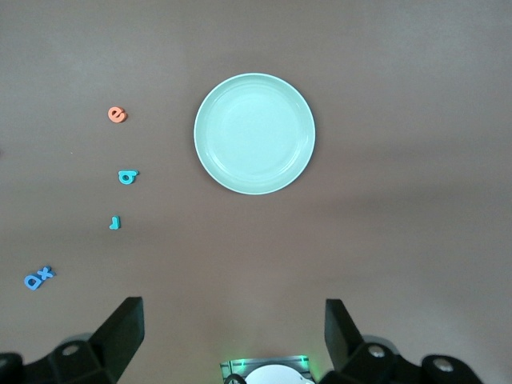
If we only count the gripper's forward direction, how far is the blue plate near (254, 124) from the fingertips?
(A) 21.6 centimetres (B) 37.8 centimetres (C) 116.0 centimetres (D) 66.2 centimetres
B
